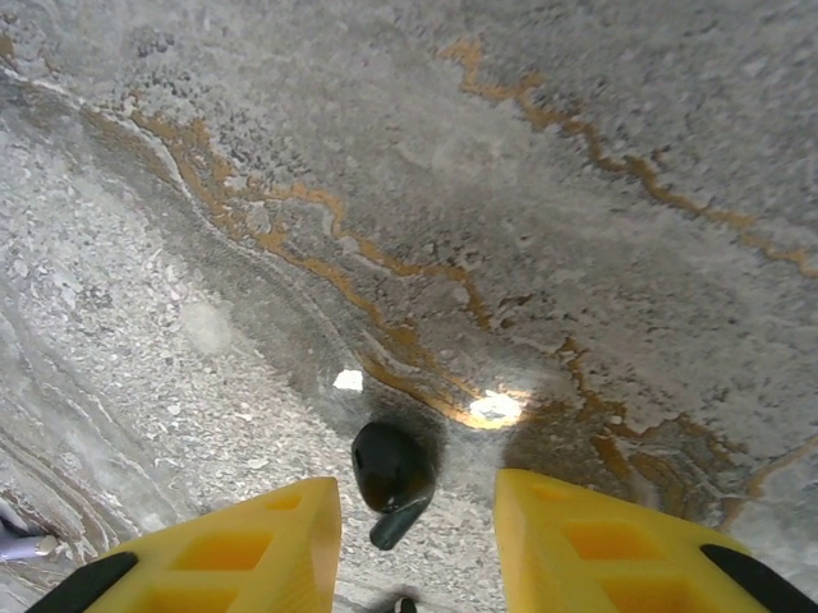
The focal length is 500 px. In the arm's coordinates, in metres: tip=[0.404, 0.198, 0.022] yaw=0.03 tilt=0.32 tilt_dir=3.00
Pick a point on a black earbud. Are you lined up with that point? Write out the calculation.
Black earbud: pixel (393, 466)
Where the gripper would land: (416, 495)
Error right in the picture ~ -0.005 m
Error up in the picture ~ 0.007 m
Picture right, in the arm's axes = (cos(yaw), sin(yaw)) = (cos(0.03), sin(0.03)) = (1.000, 0.030)
Picture up, in the arm's axes = (-sin(yaw), cos(yaw)) = (-0.030, 1.000)
Move = error right * picture right + error up * picture up = -0.005 * (1.000, 0.030) + 0.007 * (-0.030, 1.000) = (-0.005, 0.007) m
New position = tip + move = (0.404, 0.198) + (-0.005, 0.007) = (0.399, 0.205) m
Length of the move = sqrt((-0.005)**2 + 0.007**2) = 0.009 m
Lined up (within 0.02 m)? 0.009 < 0.02, so yes
